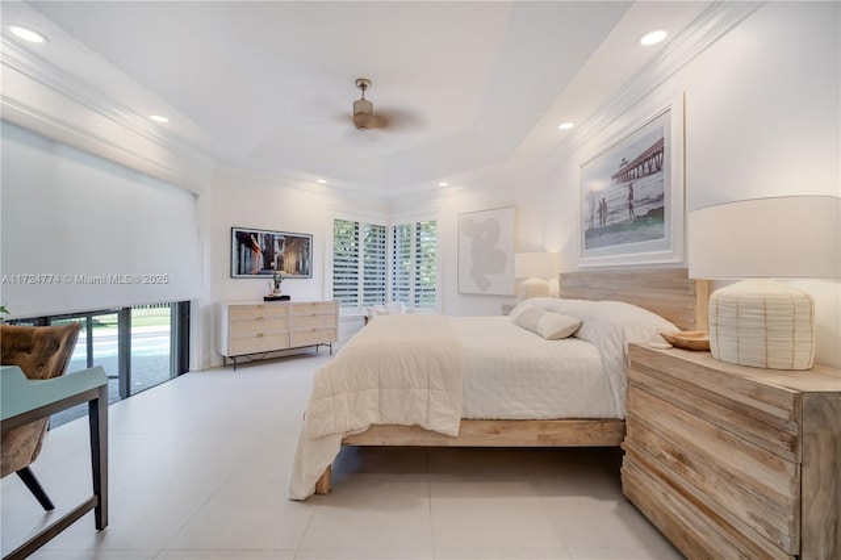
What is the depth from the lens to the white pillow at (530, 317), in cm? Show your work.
Edge pixels: (535, 306), (523, 329)
Actual size across the view ~ 20.3 cm
Apparent size = sqrt((535 - 523)**2 + (329 - 306)**2) = 26 px
Focal length ~ 330 px
Distance from the camera = focal length * actual size / apparent size = 330 * 20.3 / 26 = 257.7 cm
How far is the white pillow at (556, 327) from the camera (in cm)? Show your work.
Edge pixels: (536, 325), (581, 325)
Actual size across the view ~ 27.7 cm
Apparent size = 581 - 536 = 45 px
Distance from the camera = focal length * actual size / apparent size = 330 * 27.7 / 45 = 203.1 cm
